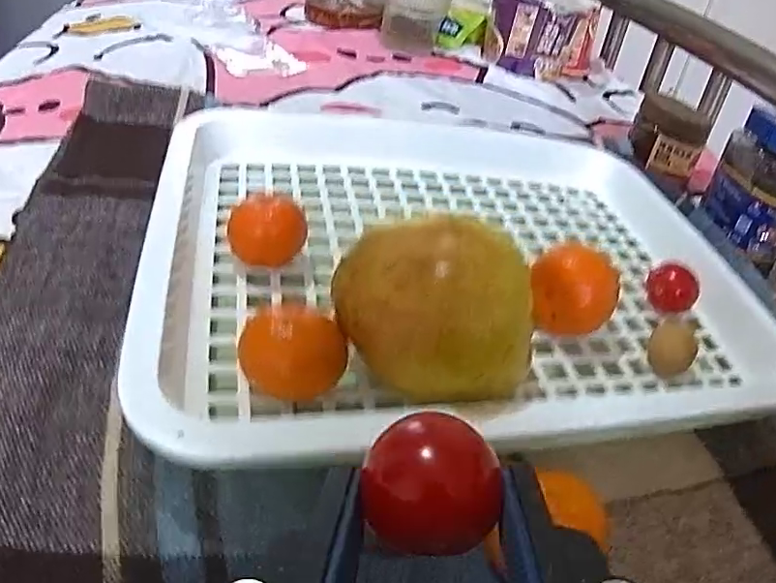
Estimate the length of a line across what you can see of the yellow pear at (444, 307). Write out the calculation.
True size ~ 6.7 cm
Opposite edges: (335, 307), (530, 307)
Size in the image = 530 - 335 = 195 px
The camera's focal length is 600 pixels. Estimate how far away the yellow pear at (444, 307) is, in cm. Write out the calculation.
Depth = focal length * true size / size in the image = 600 * 6.7 / 195 = 20.6 cm
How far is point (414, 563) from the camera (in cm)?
18.9
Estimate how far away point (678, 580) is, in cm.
20.0
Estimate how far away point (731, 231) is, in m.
0.39
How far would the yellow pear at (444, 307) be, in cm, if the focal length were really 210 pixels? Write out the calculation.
Depth = focal length * true size / size in the image = 210 * 6.7 / 195 = 7.2 cm
